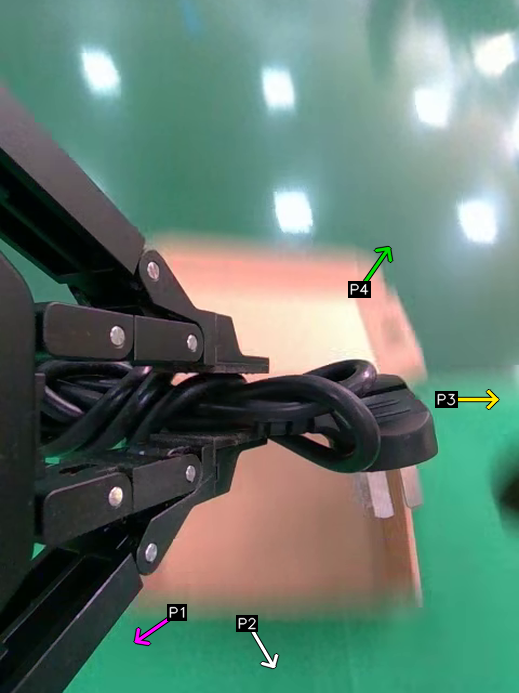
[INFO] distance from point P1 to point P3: 41.0 centimeters
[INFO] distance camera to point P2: 34.7 centimeters
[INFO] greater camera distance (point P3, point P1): Point P3
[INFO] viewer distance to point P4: 56.5 centimeters
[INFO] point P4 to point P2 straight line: 44.5 centimeters
